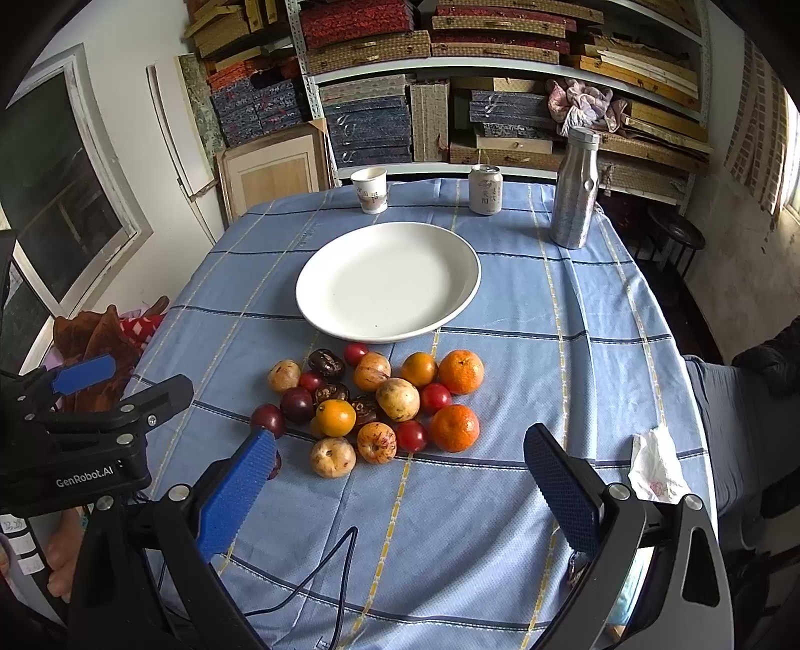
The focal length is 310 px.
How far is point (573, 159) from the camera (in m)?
0.358
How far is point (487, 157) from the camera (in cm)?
117.5
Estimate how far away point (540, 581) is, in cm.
18.8
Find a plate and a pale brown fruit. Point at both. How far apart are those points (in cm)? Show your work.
Plate: at (384, 283), depth: about 44.0 cm
Pale brown fruit: at (331, 454), depth: about 27.2 cm
Gap in the image plane: about 19.5 cm
Depth gap = 44.0 - 27.2 = 16.8 cm
Total distance = sqrt(gap in the image plane^2 + depth gap^2) = sqrt(19.5^2 + 16.8^2) = 25.7 cm
